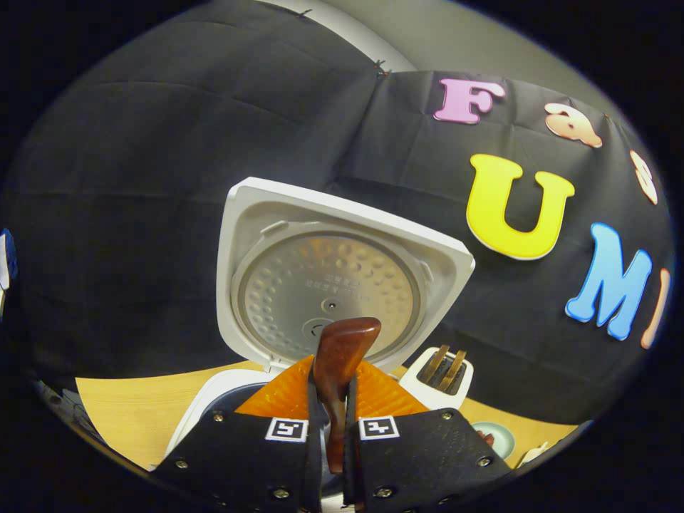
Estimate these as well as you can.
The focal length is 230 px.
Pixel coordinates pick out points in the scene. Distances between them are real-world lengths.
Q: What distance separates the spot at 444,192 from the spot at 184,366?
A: They're about 124.7 cm apart.
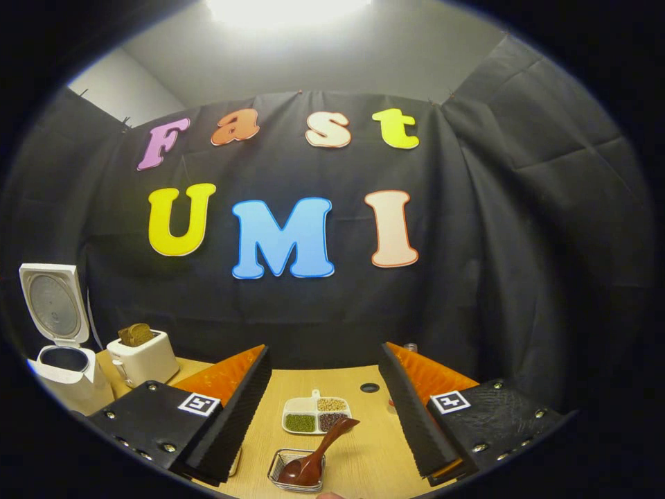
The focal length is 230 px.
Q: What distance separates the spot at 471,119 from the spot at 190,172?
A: They're about 126.4 cm apart.
